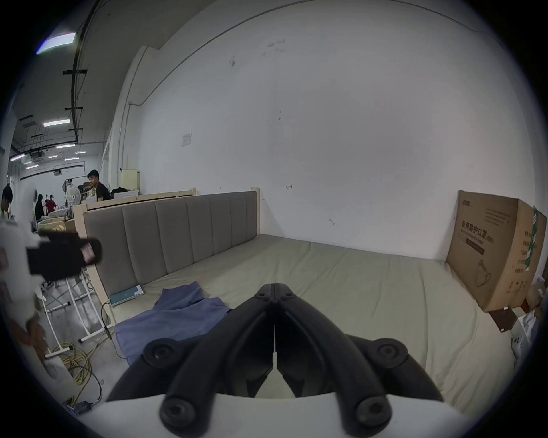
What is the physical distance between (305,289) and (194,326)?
1.417 feet

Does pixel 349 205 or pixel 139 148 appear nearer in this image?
pixel 349 205

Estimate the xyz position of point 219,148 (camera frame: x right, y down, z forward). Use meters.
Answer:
(-0.529, -0.692, 1.437)

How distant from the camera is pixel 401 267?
70.7cm

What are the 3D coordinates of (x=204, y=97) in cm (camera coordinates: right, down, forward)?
(-81.4, -144.1, 144.0)

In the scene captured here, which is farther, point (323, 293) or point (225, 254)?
point (225, 254)

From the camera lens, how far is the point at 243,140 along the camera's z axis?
1.290 metres

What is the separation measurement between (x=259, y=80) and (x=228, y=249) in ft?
4.775

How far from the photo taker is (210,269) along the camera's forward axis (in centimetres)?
73.2

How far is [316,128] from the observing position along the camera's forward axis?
0.995 metres

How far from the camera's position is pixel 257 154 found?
1.254 metres

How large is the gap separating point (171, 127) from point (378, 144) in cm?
258.6

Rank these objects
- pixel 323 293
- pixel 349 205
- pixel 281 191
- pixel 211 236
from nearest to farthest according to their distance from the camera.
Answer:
pixel 323 293 → pixel 211 236 → pixel 349 205 → pixel 281 191

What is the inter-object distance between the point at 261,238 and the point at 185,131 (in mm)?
1716

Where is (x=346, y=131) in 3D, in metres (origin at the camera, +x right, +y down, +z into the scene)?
(0.482, -0.583, 0.904)

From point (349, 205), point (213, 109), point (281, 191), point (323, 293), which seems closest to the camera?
point (323, 293)

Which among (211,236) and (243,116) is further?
(243,116)

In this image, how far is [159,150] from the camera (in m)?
2.104

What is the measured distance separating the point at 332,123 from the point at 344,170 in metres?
0.340

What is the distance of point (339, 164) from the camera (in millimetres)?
979

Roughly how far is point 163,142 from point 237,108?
1.609m

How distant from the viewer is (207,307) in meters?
0.458

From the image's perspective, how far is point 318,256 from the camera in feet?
2.986
